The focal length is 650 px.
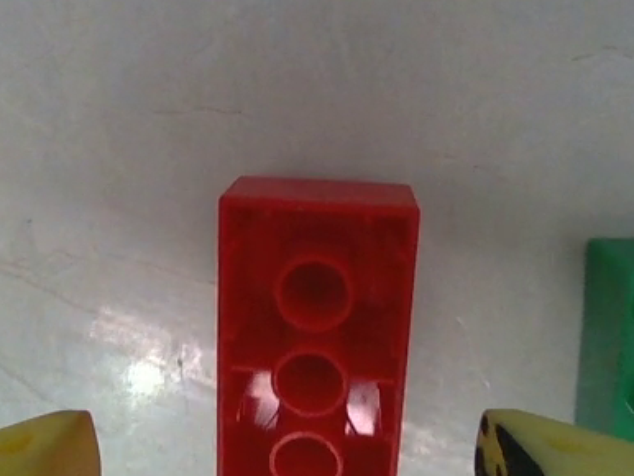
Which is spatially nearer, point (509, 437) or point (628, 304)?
point (509, 437)

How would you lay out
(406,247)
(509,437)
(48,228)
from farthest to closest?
(48,228) → (406,247) → (509,437)

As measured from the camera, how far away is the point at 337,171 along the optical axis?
12.2 cm

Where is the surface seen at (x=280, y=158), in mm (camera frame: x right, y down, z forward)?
(-7, -15, 122)

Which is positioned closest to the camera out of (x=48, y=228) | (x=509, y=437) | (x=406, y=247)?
(x=509, y=437)

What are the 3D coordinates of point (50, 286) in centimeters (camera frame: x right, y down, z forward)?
(-5.6, 1.0, 13.3)

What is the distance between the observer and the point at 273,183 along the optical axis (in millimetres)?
118

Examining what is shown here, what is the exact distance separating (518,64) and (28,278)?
10.5 centimetres

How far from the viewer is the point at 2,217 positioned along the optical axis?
0.424 ft

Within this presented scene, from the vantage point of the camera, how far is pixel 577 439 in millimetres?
82

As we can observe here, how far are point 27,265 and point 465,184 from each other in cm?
9.0

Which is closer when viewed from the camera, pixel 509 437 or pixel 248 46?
pixel 509 437

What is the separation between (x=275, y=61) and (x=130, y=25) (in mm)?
28

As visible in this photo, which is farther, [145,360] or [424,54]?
[145,360]

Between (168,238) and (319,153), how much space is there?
35mm

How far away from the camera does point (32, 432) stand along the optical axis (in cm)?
8.1

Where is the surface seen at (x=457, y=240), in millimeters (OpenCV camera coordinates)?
(26, 0, 125)

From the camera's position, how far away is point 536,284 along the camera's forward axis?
12.6 cm

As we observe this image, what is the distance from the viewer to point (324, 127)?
12.0 centimetres

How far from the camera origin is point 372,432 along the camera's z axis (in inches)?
4.52

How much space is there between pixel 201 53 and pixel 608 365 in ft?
0.30

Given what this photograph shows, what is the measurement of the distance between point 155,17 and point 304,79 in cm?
3.0

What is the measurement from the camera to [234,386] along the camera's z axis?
11.4 cm
